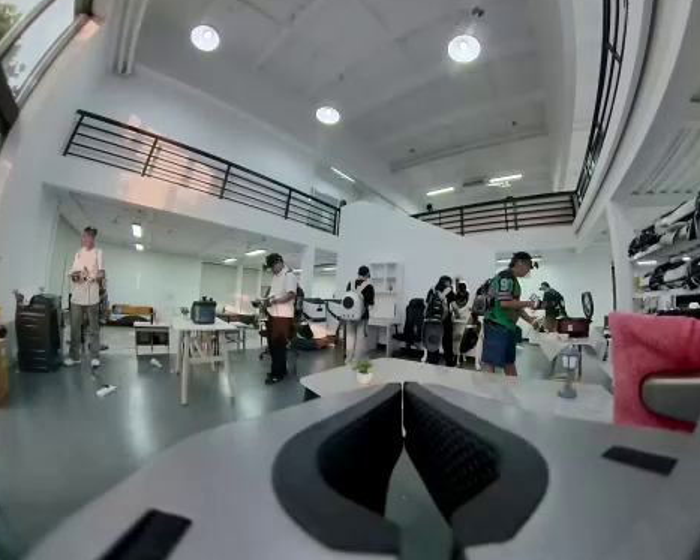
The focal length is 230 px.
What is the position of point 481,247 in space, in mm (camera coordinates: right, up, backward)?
(2429, 607, -3709)

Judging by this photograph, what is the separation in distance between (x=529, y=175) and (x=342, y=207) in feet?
17.548

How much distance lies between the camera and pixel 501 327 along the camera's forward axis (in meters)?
1.805

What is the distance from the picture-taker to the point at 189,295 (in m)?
5.000

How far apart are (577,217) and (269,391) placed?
6088 mm

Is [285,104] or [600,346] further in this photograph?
[285,104]

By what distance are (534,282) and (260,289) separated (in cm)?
675.4

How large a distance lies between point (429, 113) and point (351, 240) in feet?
11.972

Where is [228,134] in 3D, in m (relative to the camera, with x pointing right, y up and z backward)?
(-2.597, 2.912, -4.040)

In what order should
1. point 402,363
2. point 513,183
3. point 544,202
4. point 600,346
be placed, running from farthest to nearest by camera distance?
point 513,183 > point 544,202 > point 600,346 > point 402,363

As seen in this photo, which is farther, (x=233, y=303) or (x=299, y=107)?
(x=233, y=303)

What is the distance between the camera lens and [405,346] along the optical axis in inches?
170.19

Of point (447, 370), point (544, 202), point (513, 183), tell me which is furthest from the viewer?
point (513, 183)

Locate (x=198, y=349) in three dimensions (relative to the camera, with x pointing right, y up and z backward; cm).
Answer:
(-210.5, -94.2, -289.7)

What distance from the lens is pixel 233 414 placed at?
6.239 ft

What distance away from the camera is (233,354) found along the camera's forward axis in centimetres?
399.1

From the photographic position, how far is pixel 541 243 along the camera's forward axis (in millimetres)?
3963

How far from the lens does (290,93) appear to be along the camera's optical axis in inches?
165.04

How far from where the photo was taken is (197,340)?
297.3cm

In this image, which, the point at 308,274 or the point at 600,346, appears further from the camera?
the point at 308,274

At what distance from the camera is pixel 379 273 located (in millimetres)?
4824

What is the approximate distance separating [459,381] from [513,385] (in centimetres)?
23.7

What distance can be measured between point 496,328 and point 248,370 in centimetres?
329.5
